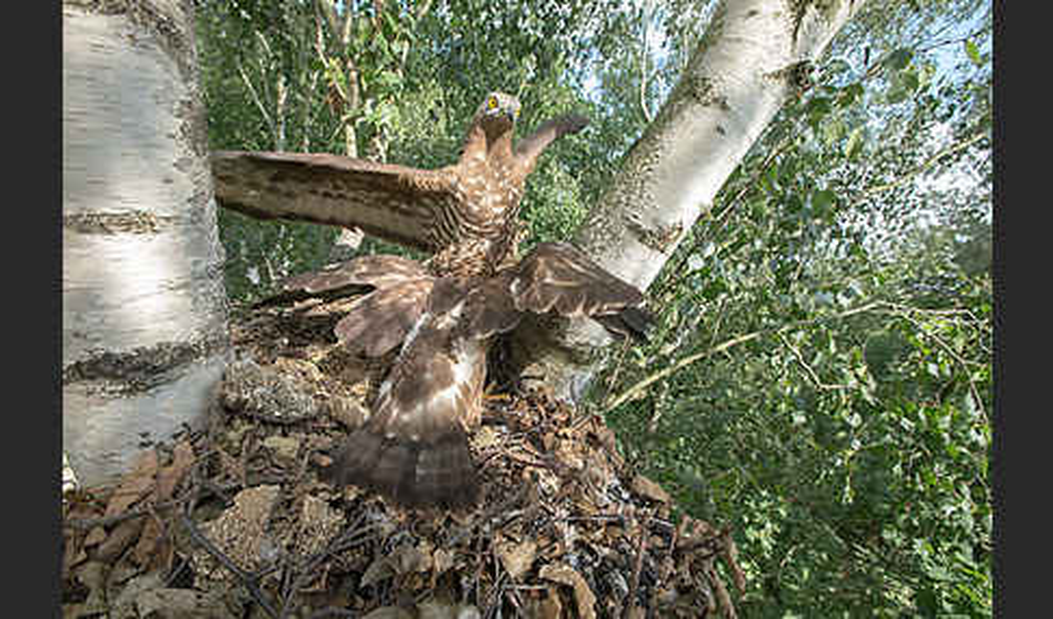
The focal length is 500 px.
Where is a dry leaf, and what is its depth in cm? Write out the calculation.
Location: (135, 483)
Edge pixels: (109, 516), (157, 453)
Apparent span = √((157 − 109)² + (516 − 453)²) = 79 px
True span ≈ 8.6 cm
Depth = focal length × true span ÷ apparent span = 500 × 8.6 ÷ 79 = 54.4 cm
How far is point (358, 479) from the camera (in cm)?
55.3
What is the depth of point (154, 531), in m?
0.507
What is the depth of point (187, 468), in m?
0.556
